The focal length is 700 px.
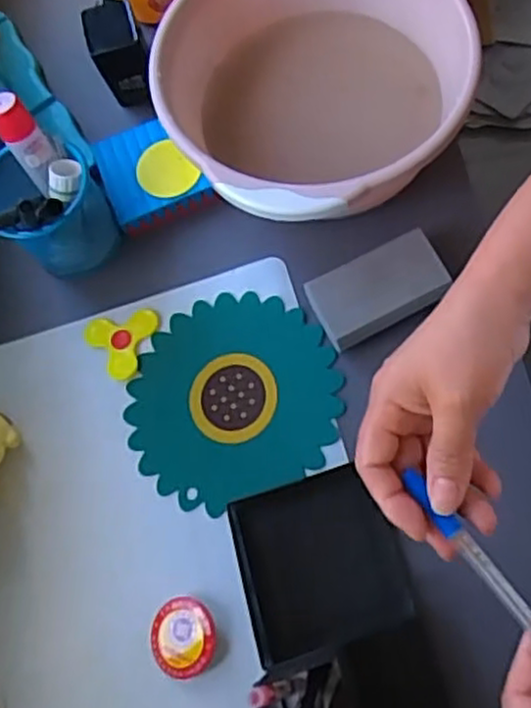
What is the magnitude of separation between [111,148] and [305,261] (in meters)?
0.20

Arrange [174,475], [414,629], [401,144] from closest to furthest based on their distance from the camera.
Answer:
[414,629], [174,475], [401,144]

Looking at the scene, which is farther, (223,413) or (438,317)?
(223,413)

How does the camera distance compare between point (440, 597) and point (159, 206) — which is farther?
point (159, 206)

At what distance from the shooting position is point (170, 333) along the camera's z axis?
23.98 inches

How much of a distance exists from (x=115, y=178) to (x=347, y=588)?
0.38 m

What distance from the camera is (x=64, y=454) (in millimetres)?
594

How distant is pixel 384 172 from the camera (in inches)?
19.59

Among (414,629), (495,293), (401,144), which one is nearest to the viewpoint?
(495,293)

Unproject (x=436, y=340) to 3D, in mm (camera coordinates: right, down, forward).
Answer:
(90, -8, 371)

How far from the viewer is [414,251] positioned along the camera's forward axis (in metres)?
0.55

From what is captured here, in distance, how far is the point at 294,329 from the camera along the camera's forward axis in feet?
1.94

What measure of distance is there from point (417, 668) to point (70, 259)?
0.40 meters

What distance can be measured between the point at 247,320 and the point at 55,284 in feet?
0.59

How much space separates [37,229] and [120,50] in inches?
7.30

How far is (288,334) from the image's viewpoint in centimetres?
59.0

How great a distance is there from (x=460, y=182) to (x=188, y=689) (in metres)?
0.45

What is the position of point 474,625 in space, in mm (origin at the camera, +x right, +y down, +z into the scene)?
(146, 183, 520)

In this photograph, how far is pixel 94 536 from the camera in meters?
0.58

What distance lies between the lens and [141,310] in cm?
61.3

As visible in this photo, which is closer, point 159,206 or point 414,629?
point 414,629

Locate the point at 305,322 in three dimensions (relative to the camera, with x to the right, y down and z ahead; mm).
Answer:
(33, -28, 591)

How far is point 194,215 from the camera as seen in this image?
0.64 metres
